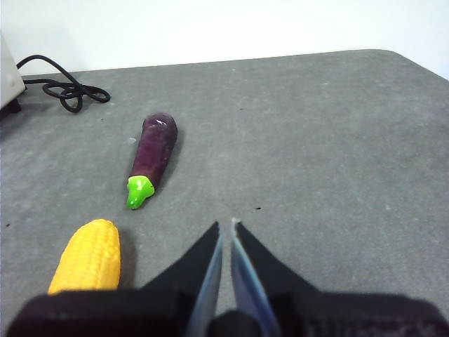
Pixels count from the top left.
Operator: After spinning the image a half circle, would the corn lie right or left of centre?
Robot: right
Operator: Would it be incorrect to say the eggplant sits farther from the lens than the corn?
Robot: no
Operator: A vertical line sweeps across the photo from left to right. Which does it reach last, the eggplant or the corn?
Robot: the eggplant
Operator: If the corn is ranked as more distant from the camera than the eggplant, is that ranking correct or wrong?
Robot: wrong
